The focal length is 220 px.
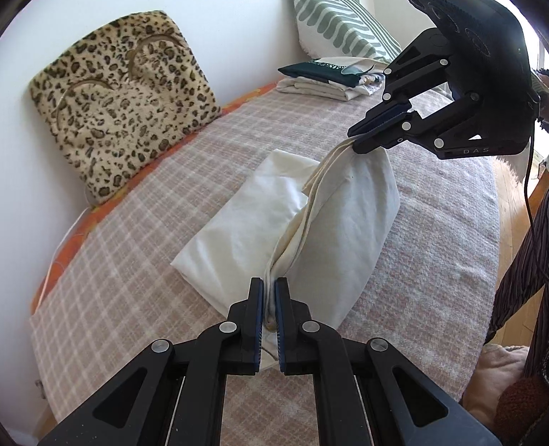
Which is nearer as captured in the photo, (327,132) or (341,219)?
(341,219)

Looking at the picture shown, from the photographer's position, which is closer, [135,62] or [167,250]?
[167,250]

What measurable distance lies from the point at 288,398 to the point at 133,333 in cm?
18.2

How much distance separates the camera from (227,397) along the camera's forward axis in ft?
0.47

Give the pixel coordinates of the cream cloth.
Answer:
(245, 219)

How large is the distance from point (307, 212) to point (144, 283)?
216mm

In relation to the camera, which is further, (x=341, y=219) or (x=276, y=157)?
(x=276, y=157)

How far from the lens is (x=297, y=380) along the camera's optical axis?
14.8 centimetres

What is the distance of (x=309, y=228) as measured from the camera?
5.75 inches

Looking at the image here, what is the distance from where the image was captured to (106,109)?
0.997 feet

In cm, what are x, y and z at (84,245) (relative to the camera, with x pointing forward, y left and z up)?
(29.6, 35.6, -4.1)

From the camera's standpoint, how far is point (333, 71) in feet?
1.40

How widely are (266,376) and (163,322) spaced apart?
0.12m

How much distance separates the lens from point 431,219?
0.21 m

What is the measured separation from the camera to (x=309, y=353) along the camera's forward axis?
6.4 cm

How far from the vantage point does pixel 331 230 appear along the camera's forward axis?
0.15 meters

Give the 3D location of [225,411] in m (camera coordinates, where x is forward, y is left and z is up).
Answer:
(0.136, 0.042, -0.165)

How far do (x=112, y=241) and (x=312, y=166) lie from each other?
0.33 metres
